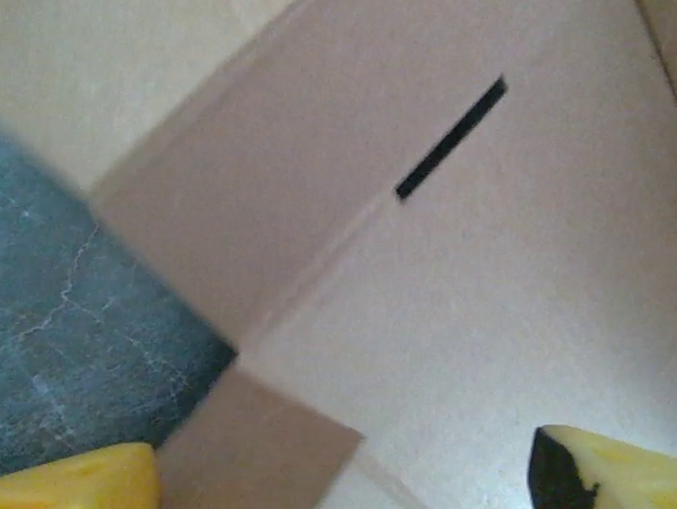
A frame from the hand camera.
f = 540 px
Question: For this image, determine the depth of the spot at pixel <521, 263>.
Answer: 161 mm

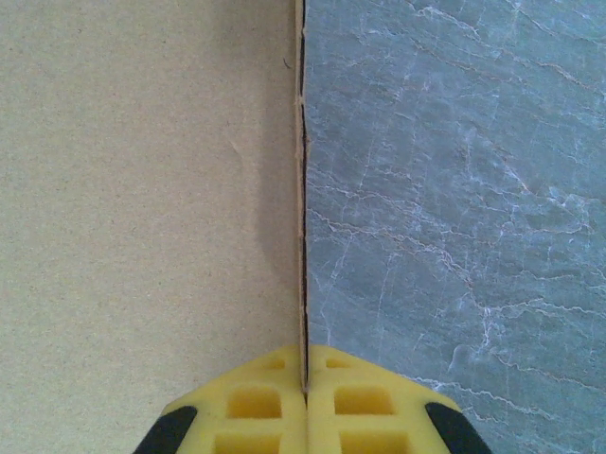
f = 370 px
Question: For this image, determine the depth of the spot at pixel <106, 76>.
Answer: 172 mm

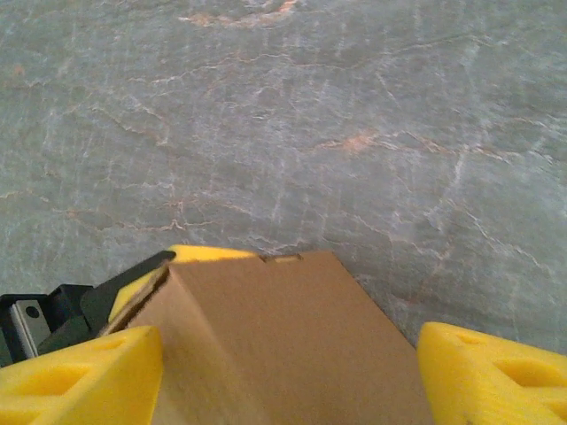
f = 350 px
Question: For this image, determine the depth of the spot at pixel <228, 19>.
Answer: 262 mm

